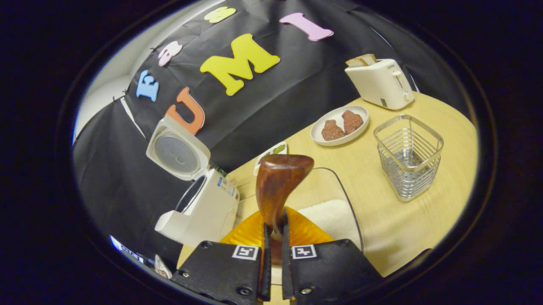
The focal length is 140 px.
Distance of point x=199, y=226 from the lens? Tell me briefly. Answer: About 0.235 m.
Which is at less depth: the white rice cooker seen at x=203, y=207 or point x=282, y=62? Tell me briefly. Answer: the white rice cooker seen at x=203, y=207
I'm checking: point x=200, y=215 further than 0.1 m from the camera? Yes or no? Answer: Yes.
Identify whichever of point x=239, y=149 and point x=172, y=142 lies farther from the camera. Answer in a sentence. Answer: Point x=239, y=149 is the more distant one.
